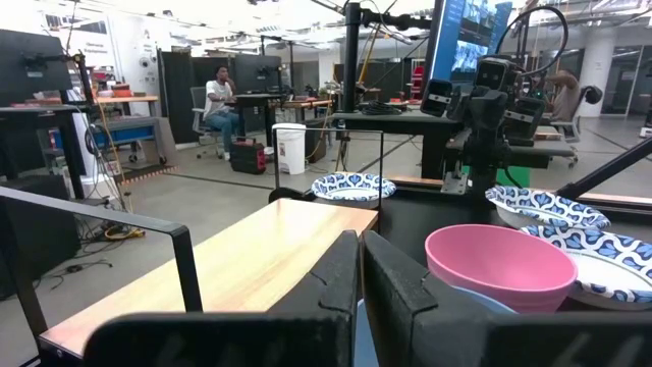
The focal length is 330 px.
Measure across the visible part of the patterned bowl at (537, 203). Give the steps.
Actual size ~ 17.6 cm
Edges: (496, 206), (602, 214)
Size in the image = sqrt((602 - 496)**2 + (214 - 206)**2) = 106 px
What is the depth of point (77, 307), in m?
1.75
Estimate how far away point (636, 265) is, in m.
0.43
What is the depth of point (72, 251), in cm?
229.5
